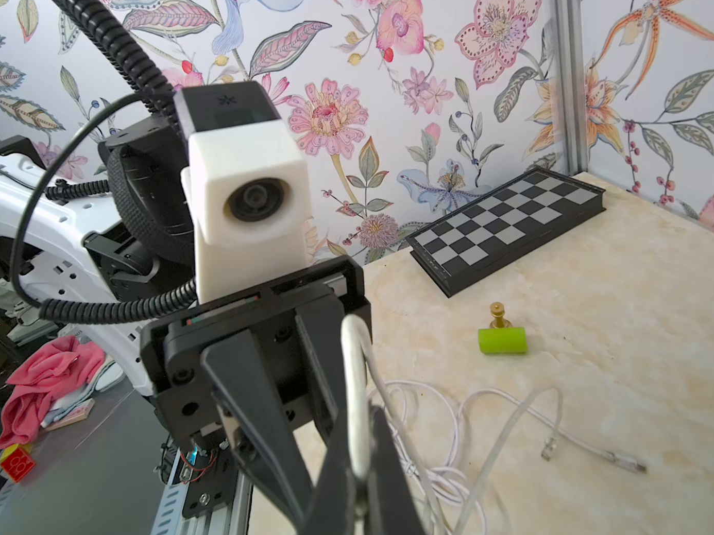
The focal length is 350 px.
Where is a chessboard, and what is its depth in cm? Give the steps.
Location: (543, 203)
Opposite edges: (424, 269), (580, 181)
Size in the image = √((580 - 424)² + (269 - 181)²) = 179 px
True size ≈ 32.3 cm
Distance = focal length · true size / size in the image = 350 · 32.3 / 179 = 63.2 cm
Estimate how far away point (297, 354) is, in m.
0.14
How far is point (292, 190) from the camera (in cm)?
10.4
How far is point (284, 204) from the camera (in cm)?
10.7
